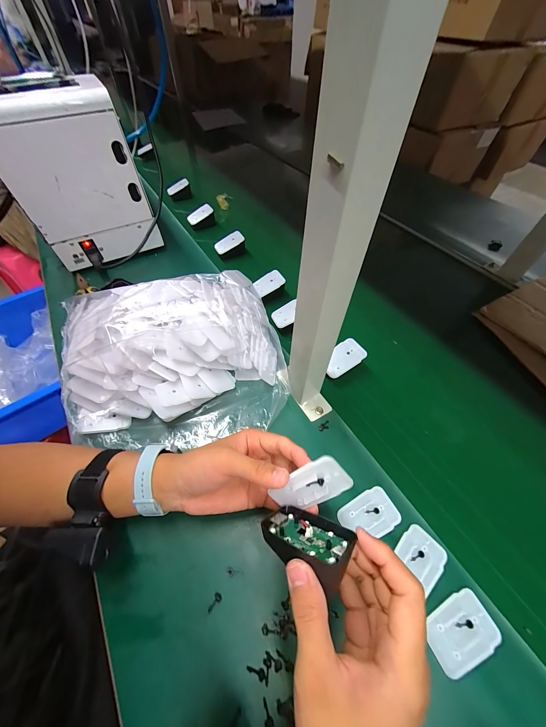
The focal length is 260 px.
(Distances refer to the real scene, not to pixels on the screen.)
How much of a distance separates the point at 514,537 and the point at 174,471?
0.39 metres

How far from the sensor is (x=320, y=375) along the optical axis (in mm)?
367

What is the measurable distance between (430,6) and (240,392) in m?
0.37

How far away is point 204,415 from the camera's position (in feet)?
1.25

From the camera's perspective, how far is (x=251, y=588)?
27.6 cm

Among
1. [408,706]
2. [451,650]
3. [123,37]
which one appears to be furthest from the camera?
[123,37]

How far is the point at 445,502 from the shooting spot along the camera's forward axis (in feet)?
1.11

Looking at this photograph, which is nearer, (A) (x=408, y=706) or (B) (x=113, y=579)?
(A) (x=408, y=706)

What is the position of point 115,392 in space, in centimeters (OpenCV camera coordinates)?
(-22.5, 4.1, 36.9)

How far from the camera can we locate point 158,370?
37.7 cm

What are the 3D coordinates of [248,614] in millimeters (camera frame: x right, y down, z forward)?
(-26, 254, 265)

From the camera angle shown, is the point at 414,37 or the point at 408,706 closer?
the point at 414,37

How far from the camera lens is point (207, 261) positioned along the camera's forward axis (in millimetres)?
647

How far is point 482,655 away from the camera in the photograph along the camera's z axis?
0.25 meters

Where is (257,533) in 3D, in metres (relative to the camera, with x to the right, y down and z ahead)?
(-0.018, 0.195, 0.301)

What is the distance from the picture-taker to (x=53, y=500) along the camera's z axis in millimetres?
297

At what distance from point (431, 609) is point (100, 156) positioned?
0.78 meters

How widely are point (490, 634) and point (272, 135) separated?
1.56 m

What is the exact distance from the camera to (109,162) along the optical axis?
0.46 meters

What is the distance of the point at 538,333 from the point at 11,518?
80.2 cm

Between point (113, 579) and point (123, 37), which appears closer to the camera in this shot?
point (113, 579)

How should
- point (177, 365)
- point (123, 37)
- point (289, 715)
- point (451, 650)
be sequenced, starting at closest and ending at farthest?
1. point (289, 715)
2. point (451, 650)
3. point (177, 365)
4. point (123, 37)

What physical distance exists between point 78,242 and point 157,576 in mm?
603
